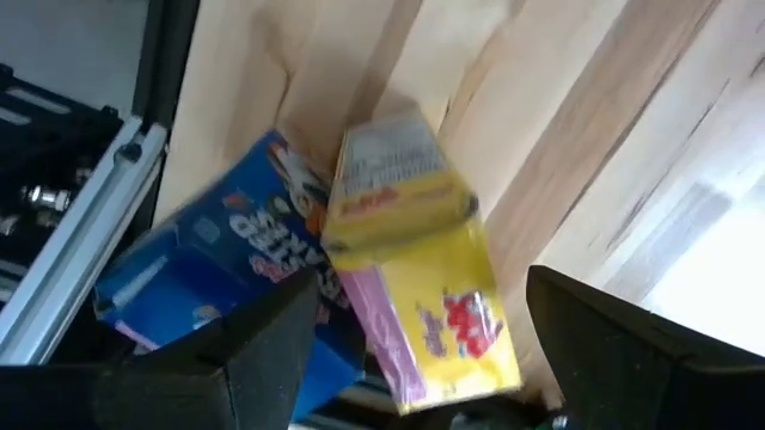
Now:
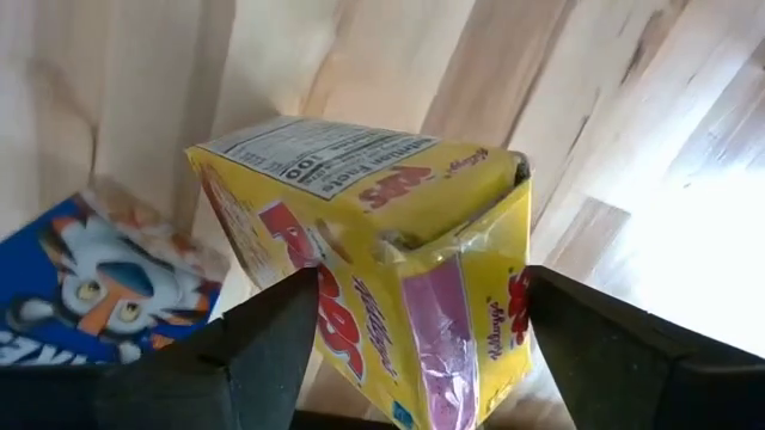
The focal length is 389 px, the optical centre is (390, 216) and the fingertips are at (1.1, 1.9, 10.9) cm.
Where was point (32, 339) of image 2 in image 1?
[285, 226]
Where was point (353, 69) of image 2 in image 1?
[515, 45]
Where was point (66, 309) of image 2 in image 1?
[295, 211]
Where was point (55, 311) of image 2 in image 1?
[290, 210]
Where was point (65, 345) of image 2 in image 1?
[301, 237]
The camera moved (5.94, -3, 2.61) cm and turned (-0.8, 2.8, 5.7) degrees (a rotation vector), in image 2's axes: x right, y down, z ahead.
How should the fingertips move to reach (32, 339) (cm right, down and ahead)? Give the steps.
Match in image 1: (285, 226)
Lens distortion: small
With the camera's turn undone = (285, 226) rotated by (0.8, -2.8, -5.7) degrees = (266, 232)
Shift in x = 266 − 32 = 234 px
Pixels from centre = 266 − 390 = -124 px
Depth = (focal length × move right − pixels from centre × move ahead) ÷ shift = (389 × 5.94 − (-124) × 2.61) ÷ 234 = (2310.66 − (-323.64)) ÷ 234 = 2634.3 ÷ 234 = 11.3 cm
Right of the camera ≈ -10.6 cm
Down from the camera ≈ 3.6 cm
From the fingertips = (right, down, depth) − fingertips = (-10.6, 3.6, 11.3) − (1.1, 1.9, 10.9) = (-11.7, 1.7, 0.4) cm
Between the fingers? no
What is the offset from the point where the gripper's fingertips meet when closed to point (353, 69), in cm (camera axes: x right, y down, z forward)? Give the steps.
Match in image 1: (515, 45)
Lens distortion: small
With the camera's turn undone = (515, 45) rotated by (0.8, -2.8, -5.7) degrees = (477, 30)
Shift in x = 477 − 353 = 124 px
Pixels from centre = 477 − 390 = 87 px
Depth = (focal length × move right − pixels from centre × move ahead) ÷ shift = (389 × 5.94 − 87 × 2.61) ÷ 124 = (2310.66 − 227.07) ÷ 124 = 2083.59 ÷ 124 = 16.8 cm
Right of the camera = (x − centre x) × depth ÷ focal length = (353 − 390) × 16.8 ÷ 389 = -1.6 cm
Down from the camera = (y − centre y) × depth ÷ focal length = (69 − 216) × 16.8 ÷ 389 = -6.3 cm
From the fingertips = (right, down, depth) − fingertips = (-1.6, -6.3, 16.8) − (1.1, 1.9, 10.9) = (-2.7, -8.2, 5.9) cm
Between the fingers? no
